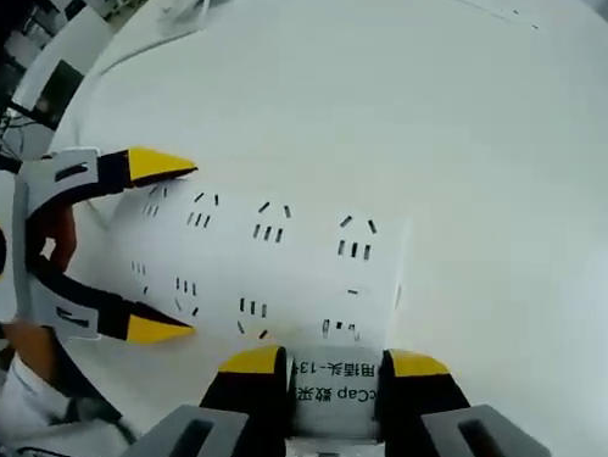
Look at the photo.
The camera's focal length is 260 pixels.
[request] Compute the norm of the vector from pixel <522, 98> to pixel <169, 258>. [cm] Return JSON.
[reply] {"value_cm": 30.6}
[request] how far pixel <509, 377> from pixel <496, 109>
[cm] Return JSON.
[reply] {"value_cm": 21.0}
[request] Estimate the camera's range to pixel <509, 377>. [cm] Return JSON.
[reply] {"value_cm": 11.6}
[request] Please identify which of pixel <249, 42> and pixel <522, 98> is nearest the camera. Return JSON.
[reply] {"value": "pixel <522, 98>"}
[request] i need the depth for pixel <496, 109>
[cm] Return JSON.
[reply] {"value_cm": 14.8}
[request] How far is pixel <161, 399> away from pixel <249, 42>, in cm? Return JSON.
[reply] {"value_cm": 34.0}
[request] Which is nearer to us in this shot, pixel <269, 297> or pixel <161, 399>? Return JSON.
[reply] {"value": "pixel <269, 297>"}
